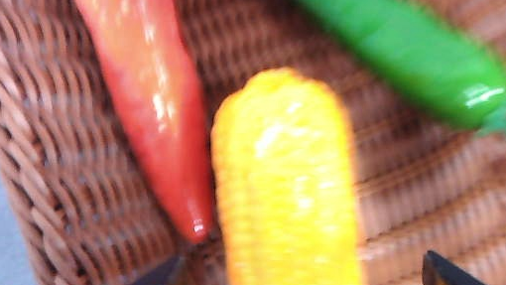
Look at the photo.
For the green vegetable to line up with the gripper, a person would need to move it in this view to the left.
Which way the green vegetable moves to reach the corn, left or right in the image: left.
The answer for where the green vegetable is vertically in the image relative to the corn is up.
